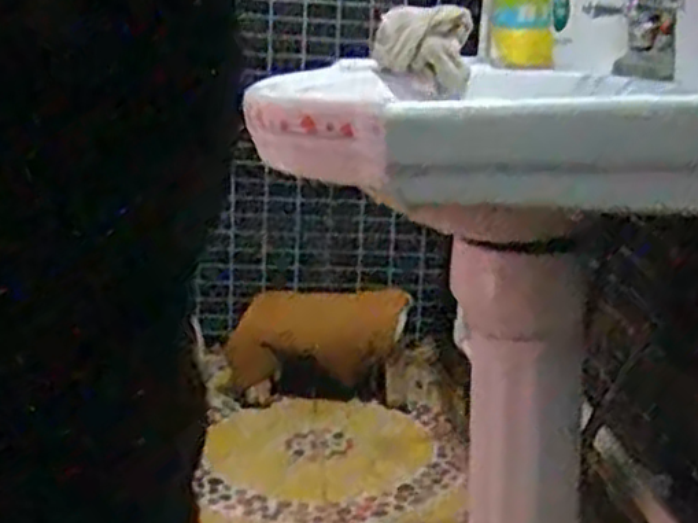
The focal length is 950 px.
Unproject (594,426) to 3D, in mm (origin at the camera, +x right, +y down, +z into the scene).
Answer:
(248, 166, 952)

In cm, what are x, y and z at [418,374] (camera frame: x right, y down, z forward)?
(15.0, 24.0, 203.6)

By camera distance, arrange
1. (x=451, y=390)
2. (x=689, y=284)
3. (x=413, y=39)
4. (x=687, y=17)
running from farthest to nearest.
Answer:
1. (x=451, y=390)
2. (x=413, y=39)
3. (x=689, y=284)
4. (x=687, y=17)

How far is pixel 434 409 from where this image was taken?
1959 millimetres

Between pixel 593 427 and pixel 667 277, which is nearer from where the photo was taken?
pixel 667 277

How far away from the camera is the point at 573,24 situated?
0.967 m

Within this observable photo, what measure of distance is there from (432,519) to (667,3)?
3.226 feet

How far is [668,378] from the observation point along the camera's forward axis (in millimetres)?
867

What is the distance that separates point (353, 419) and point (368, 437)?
54mm

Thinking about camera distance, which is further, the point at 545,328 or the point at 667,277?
the point at 545,328

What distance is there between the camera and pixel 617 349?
3.002ft

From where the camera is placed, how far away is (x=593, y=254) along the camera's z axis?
91.7cm

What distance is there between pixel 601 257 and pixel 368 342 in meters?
1.212

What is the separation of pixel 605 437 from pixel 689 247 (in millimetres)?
234

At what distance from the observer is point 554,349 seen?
0.983 m

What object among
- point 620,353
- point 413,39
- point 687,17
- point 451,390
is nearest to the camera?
point 687,17

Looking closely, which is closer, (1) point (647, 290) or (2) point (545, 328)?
(1) point (647, 290)

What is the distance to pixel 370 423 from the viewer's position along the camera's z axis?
6.050ft

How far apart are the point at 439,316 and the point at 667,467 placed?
1.187 m

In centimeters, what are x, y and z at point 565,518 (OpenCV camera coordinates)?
(22.7, 26.8, 99.1)

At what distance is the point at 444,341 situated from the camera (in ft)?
6.603

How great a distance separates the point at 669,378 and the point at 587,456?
14.2 cm

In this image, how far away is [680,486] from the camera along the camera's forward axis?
84.8 cm
